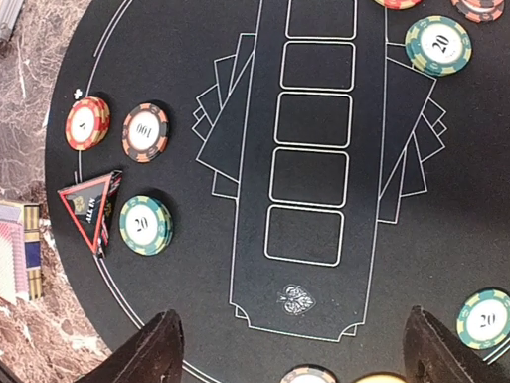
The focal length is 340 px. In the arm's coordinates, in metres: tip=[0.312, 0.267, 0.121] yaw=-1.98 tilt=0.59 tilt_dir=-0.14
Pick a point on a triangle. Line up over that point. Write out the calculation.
Triangle: at (87, 201)
Where the gripper would land: (325, 266)
Offset right in the picture ≈ -0.176 m
Offset up in the picture ≈ 0.037 m
Picture right, in the arm's axes = (cos(yaw), sin(yaw)) = (cos(-1.98), sin(-1.98)) = (-0.398, -0.917)
Picture up, in the arm's axes = (-sin(yaw), cos(yaw)) = (0.917, -0.398)
Move = offset right · picture right + offset up · picture up = -0.176 · (-0.398, -0.917) + 0.037 · (0.917, -0.398) = (0.104, 0.147) m
Goal = tip + move = (0.312, 0.267) + (0.104, 0.147) = (0.416, 0.414) m
Length of the move = √(0.104² + 0.147²) = 0.180 m
Lined up to begin with (within 0.02 m)? 0.180 ≥ 0.02, so no
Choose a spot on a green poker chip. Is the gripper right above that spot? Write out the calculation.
Green poker chip: at (485, 322)
Where the gripper would land: (325, 266)
Offset right in the picture ≈ 0.103 m
Offset up in the picture ≈ -0.041 m
Picture right, in the arm's axes = (cos(yaw), sin(yaw)) = (cos(-1.98), sin(-1.98)) = (-0.398, -0.917)
Picture up, in the arm's axes = (-sin(yaw), cos(yaw)) = (0.917, -0.398)
Move = offset right · picture right + offset up · picture up = 0.103 · (-0.398, -0.917) + (-0.041) · (0.917, -0.398) = (-0.079, -0.078) m
Goal = tip + move = (0.312, 0.267) + (-0.079, -0.078) = (0.233, 0.189) m
Length of the move = √((-0.079)² + (-0.078)²) = 0.111 m
Lined up (within 0.02 m)? 0.111 ≥ 0.02, so no
